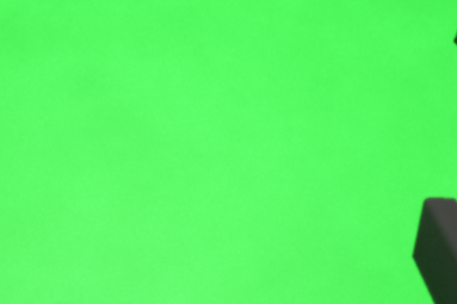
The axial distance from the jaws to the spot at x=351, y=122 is 4.9 inches.
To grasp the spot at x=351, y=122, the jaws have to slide right.
